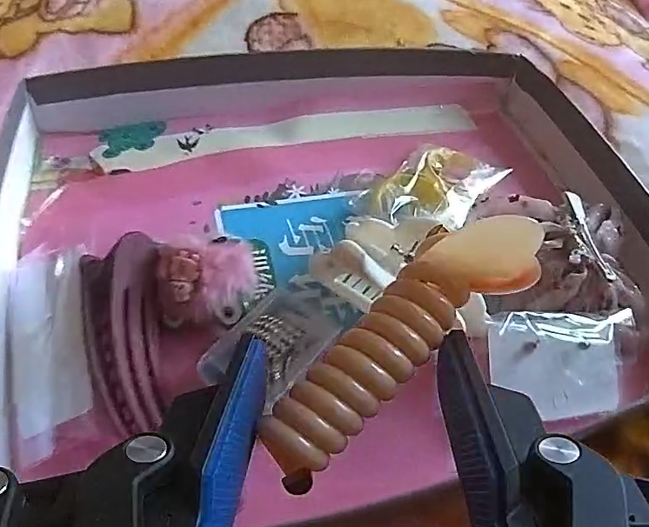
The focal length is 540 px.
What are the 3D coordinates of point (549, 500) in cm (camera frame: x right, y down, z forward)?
(3.3, 3.6, 7.0)

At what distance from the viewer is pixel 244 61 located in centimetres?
27.0

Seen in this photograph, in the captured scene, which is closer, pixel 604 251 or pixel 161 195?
pixel 604 251

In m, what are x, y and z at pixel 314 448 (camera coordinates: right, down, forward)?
(-0.002, 0.038, 0.105)

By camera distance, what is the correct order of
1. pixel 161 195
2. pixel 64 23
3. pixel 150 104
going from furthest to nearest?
pixel 64 23 > pixel 150 104 > pixel 161 195

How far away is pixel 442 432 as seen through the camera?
189 millimetres

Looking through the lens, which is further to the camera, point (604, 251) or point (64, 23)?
point (64, 23)

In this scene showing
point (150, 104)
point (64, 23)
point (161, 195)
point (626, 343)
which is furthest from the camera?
point (64, 23)

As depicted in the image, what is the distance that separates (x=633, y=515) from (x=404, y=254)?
0.452ft

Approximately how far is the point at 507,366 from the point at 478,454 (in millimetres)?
114

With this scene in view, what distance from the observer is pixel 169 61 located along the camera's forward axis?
0.843 feet

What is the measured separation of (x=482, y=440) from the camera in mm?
82

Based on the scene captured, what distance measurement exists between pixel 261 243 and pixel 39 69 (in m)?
0.210

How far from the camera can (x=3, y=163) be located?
207 mm

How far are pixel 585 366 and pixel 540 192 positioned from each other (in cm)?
12.1

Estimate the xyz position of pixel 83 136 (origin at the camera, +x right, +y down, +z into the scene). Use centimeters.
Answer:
(-13.1, -6.6, 26.3)

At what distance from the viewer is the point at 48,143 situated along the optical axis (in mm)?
257

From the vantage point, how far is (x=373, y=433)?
0.611ft

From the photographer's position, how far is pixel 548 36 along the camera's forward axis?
416mm

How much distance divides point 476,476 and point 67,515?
0.065m

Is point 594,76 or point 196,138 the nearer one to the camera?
point 196,138

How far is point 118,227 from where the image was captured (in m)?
0.229

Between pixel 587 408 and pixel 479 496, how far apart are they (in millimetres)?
140
